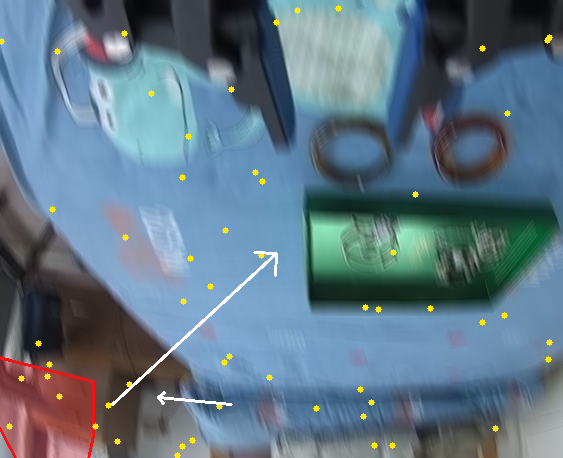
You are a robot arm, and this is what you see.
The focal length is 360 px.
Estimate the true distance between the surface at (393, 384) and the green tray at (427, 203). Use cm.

97.4 cm.

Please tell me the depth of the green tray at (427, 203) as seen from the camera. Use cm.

34.8 cm.

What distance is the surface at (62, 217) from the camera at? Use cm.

45.4 cm.

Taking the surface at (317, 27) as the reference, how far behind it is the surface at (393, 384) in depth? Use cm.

87.4 cm.

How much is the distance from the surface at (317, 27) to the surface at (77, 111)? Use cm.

23.9 cm.

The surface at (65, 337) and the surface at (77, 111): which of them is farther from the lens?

The surface at (65, 337).

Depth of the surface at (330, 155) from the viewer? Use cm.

32.7 cm.

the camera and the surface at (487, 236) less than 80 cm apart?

Yes.

